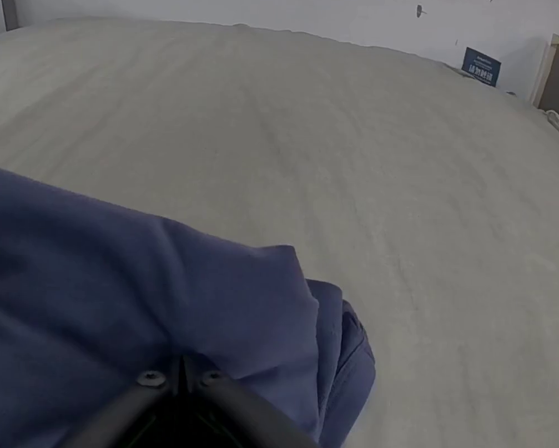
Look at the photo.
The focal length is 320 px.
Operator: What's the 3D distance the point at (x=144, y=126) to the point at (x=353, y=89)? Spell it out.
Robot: thirteen inches
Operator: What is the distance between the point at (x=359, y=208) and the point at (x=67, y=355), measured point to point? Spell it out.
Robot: eight inches
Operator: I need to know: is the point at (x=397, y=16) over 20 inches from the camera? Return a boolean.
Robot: true
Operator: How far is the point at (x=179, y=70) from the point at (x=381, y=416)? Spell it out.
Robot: seventeen inches
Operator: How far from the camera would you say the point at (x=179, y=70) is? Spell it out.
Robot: fifteen inches
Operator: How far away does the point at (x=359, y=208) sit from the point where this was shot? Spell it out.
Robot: nine inches
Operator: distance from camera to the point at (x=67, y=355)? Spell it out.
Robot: four inches
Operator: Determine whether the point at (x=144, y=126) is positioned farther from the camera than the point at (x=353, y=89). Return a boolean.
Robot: false
